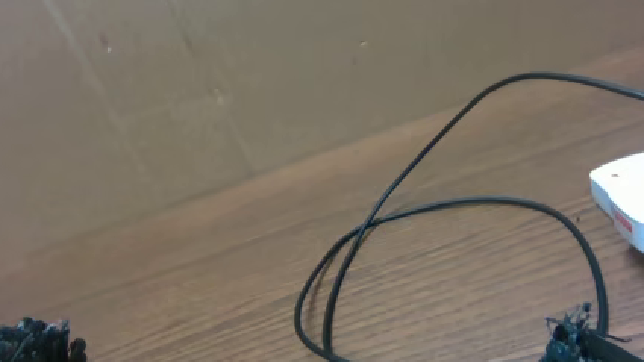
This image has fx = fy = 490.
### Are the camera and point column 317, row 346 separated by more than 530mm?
Nope.

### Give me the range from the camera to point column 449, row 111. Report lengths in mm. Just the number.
599

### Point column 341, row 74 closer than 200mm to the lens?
Nope.

